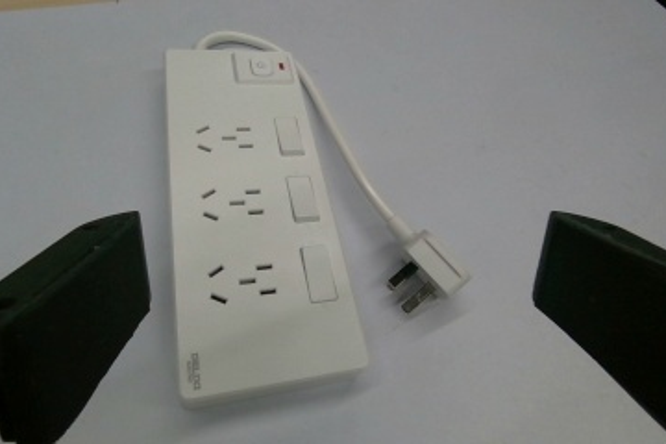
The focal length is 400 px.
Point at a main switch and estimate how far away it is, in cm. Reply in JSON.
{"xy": [263, 69], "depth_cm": 25.9}
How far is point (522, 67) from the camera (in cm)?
36.0
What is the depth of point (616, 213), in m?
0.296
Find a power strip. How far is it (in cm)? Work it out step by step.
Pixel: (259, 250)
Endpoints: (173, 227), (327, 195)
Apparent span = sqrt((327 - 173)**2 + (227 - 195)**2) = 157 px
Real span ~ 8.2 cm
Depth = focal length * real span / apparent span = 400 * 8.2 / 157 = 20.9 cm
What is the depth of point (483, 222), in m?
0.267
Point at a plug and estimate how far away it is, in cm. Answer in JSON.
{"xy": [426, 272], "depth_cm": 20.8}
